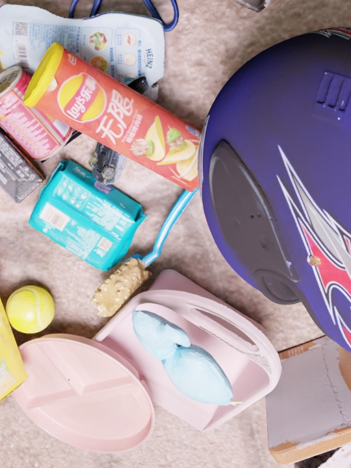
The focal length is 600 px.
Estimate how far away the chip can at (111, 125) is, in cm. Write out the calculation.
Edges: (34, 71), (197, 157)
Actual size across the line of sight ≈ 20.0 cm
Size in pixels = √((197 - 34)² + (157 - 71)²) = 184 px
Distance = focal length × actual size / size in pixels = 600 × 20.0 / 184 = 65.2 cm
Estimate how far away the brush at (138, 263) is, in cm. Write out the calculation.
Edges: (196, 191), (95, 306)
Actual size across the line of sight ≈ 19.1 cm
Size in pixels = √((196 - 95)² + (306 - 191)²) = 153 px
Distance = focal length × actual size / size in pixels = 600 × 19.1 / 153 = 74.9 cm
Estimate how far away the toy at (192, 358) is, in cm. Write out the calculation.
Edges: (142, 310), (222, 405)
Actual size across the line of sight ≈ 14.3 cm
Size in pixels = √((222 - 142)² + (405 - 310)²) = 124 px
Distance = focal length × actual size / size in pixels = 600 × 14.3 / 124 = 69.2 cm
